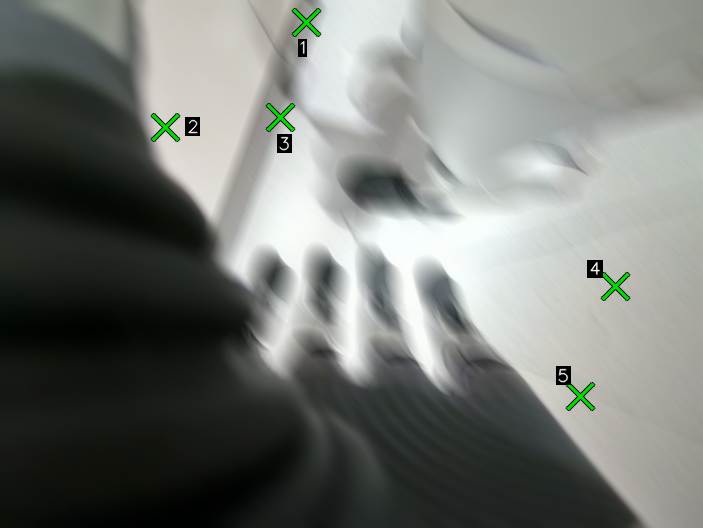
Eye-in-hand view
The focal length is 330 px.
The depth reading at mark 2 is 0.316 m.
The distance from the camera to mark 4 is 0.455 m.
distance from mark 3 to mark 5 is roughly 0.627 m
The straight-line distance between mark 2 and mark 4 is 0.605 m.
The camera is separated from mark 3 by 0.537 m.
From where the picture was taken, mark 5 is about 0.472 m away.
